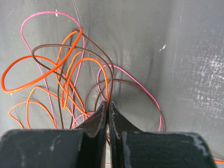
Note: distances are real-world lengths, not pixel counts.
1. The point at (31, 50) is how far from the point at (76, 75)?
About 7.2cm
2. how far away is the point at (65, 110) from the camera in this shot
About 18.5cm
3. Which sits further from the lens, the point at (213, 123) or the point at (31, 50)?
The point at (31, 50)
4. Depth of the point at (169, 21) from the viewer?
About 10.6cm
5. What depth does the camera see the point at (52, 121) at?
About 20.3cm
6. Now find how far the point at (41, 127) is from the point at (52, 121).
About 3.3cm
